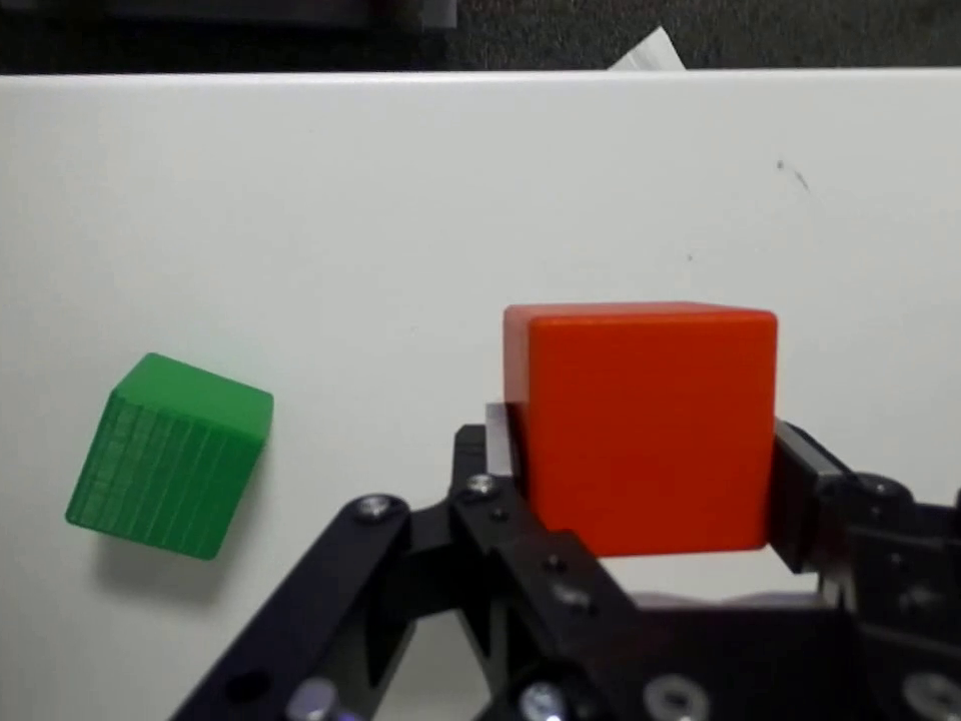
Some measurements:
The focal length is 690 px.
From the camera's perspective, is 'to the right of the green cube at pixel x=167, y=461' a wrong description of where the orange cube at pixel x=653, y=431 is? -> no
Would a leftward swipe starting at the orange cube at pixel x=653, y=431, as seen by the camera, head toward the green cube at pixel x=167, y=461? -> yes
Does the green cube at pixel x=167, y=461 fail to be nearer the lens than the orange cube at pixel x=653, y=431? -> yes
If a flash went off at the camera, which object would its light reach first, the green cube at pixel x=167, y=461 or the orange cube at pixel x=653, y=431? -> the orange cube
